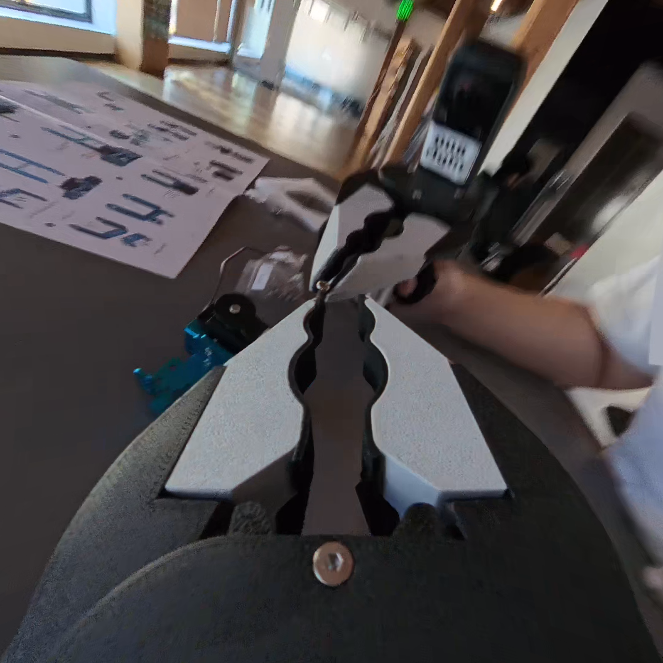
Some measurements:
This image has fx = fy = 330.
(1) i need the depth for pixel (154,54)
Use meters.
Solution: 4.82 m
(2) How far is pixel (503,408) from where the picture was taken in meters?
Solution: 0.08 m
(3) what is distance of pixel (98,412) to the camera
Use meters.
Solution: 0.17 m
(4) depth from camera for pixel (419,273)
Use meters.
Solution: 0.19 m
(5) Pixel (481,182) is how far from the camera in meters?
Solution: 2.94 m
